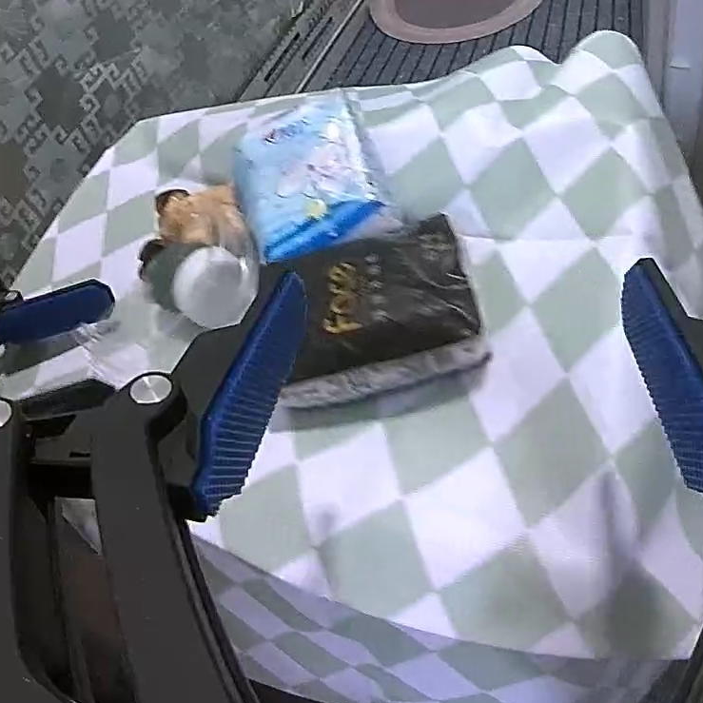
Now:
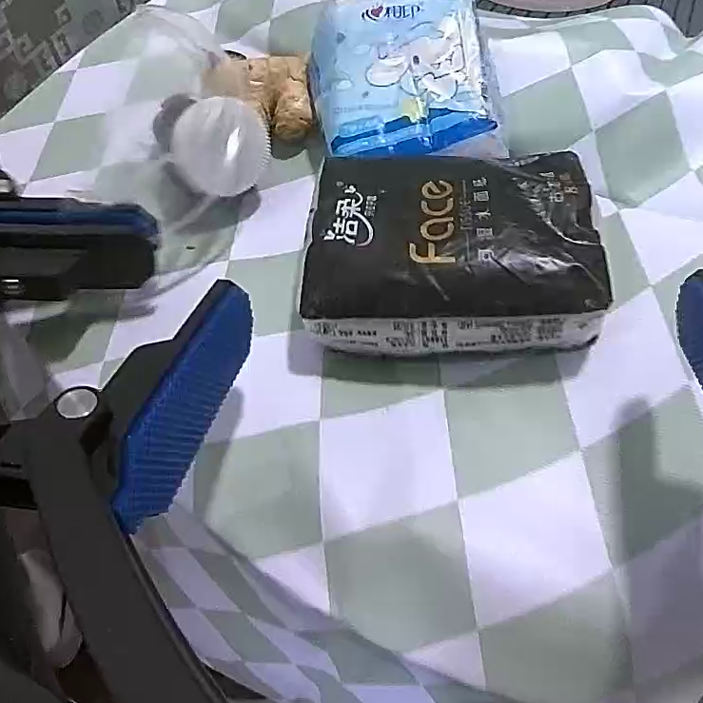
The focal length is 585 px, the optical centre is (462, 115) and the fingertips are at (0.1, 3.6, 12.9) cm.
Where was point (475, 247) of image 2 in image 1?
[372, 311]
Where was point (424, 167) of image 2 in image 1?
[330, 256]
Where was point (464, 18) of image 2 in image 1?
[343, 121]
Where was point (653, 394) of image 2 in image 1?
[538, 390]
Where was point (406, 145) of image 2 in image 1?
[317, 239]
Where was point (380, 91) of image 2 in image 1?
[289, 201]
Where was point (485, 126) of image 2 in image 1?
[374, 207]
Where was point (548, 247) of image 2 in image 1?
[427, 298]
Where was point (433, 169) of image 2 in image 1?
[336, 256]
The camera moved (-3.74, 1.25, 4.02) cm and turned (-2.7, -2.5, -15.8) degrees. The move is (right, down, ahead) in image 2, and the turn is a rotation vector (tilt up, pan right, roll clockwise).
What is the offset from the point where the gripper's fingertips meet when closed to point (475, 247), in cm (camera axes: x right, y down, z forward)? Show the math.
In image 1: (372, 311)
Lens distortion: too large to triangulate
Depth by eye: about 13.3 cm
Right of the camera = (x - centre x) * depth / focal length = (475 - 462) * 13.3 / 585 = 0.3 cm
Down from the camera = (y - centre y) * depth / focal length = (247 - 115) * 13.3 / 585 = 3.0 cm
From the fingertips = (right, down, depth) - fingertips = (0.3, 3.0, 13.3) - (0.1, 3.6, 12.9) = (0.2, -0.6, 0.4) cm
Would the fingertips close on that exact spot? maybe
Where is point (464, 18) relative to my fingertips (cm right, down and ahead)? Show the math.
In image 1: (343, 121)
Lens distortion: small
Corrected for the turn = (343, 121) rotated by (2.7, 2.5, 15.8) degrees = (375, 65)
Disparity in x = 375 - 464 = -89 px
Pixels from centre = 375 - 462 = -87 px
Depth = (focal length * move right - pixels from centre * move ahead) / disparity = (585 * (-3.74) - (-87) * 4.02) / (-89) = (-2187.9 - (-349.74)) / (-89) = -1838.16 / (-89) = 20.7 cm
Right of the camera = (x - centre x) * depth / focal length = (464 - 462) * 20.7 / 585 = 0.1 cm
Down from the camera = (y - centre y) * depth / focal length = (18 - 115) * 20.7 / 585 = -3.4 cm
From the fingertips = (right, down, depth) - fingertips = (0.1, -3.4, 20.7) - (0.1, 3.6, 12.9) = (0.0, -7.0, 7.8) cm
Would the fingertips close on that exact spot? no
